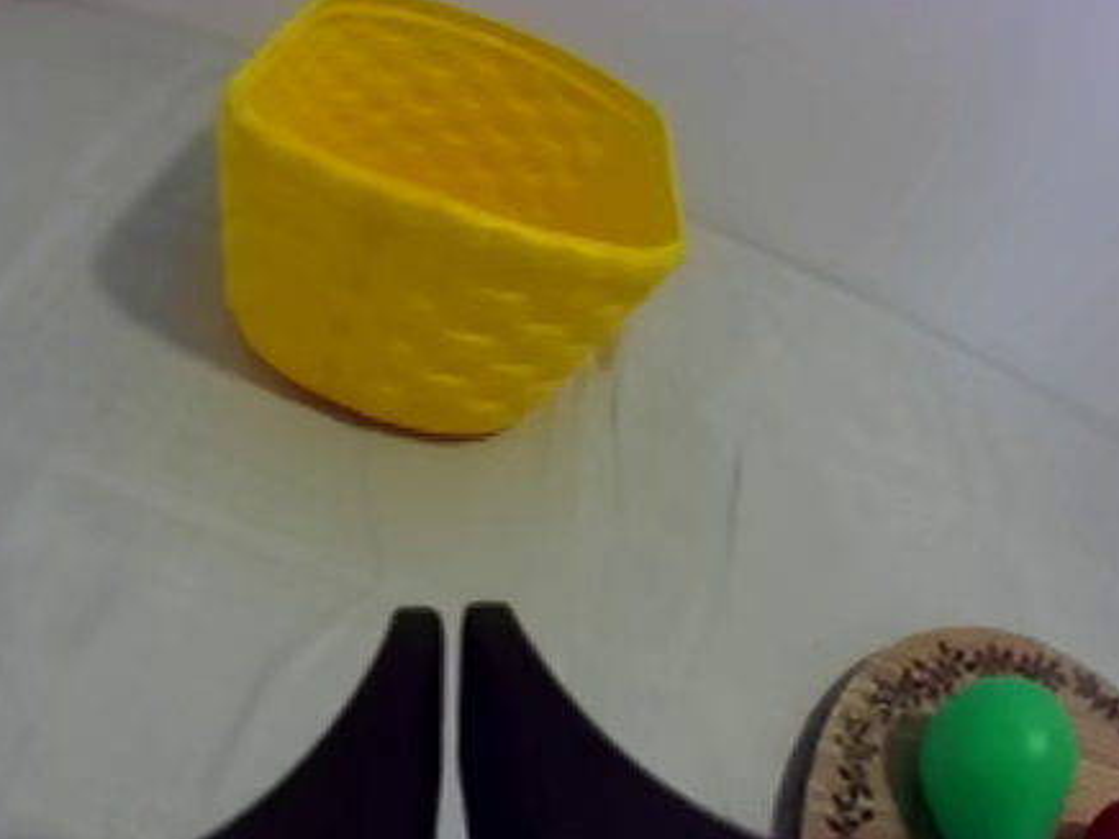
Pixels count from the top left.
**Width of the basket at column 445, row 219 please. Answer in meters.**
about 0.177m

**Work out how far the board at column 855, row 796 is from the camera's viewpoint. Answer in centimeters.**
about 34.8cm

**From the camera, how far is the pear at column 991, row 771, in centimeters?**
about 32.3cm

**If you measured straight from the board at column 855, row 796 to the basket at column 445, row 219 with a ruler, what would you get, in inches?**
about 10.6in

